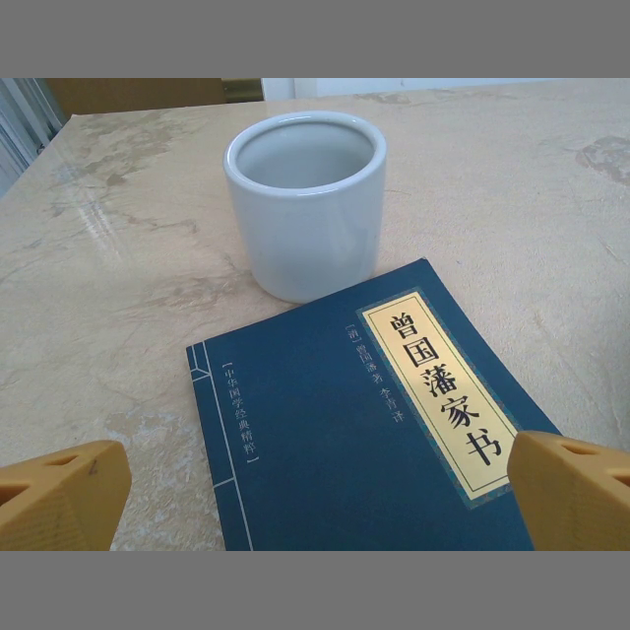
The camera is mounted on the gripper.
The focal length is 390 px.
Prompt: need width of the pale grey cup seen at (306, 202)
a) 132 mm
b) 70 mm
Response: b)

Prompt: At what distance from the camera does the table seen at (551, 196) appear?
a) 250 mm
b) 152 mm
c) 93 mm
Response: a)

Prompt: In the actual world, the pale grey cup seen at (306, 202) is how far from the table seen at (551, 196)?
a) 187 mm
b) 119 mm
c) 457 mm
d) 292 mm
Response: a)

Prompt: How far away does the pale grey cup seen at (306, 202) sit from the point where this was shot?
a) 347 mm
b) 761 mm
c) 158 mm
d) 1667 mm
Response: c)

